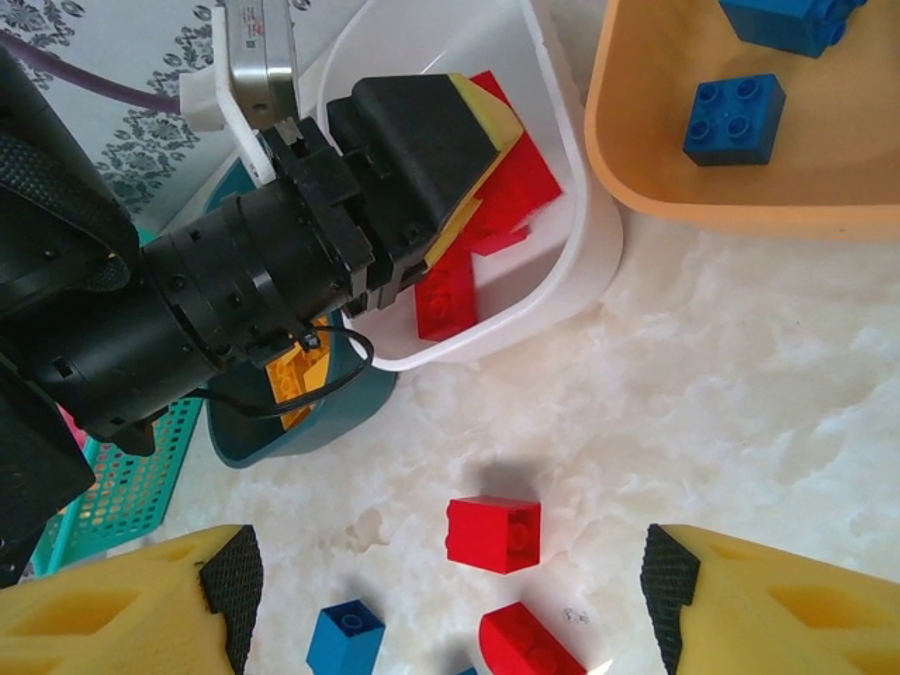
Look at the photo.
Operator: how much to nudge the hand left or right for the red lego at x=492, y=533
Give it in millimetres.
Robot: right: 21 mm
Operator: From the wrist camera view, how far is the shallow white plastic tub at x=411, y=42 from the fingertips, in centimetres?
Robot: around 37.2 cm
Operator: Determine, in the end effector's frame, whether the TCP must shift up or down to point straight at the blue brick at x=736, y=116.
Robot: up
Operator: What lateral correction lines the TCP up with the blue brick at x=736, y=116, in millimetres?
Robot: right: 120 mm
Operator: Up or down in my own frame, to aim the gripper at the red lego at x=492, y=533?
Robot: down
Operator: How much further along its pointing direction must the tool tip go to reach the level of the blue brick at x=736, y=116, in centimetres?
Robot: around 18.0 cm
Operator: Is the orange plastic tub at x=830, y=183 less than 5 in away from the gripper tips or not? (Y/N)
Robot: N
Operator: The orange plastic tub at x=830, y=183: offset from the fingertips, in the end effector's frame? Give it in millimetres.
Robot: right: 155 mm, up: 34 mm, forward: 160 mm
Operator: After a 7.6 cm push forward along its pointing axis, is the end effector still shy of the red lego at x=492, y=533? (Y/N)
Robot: Y
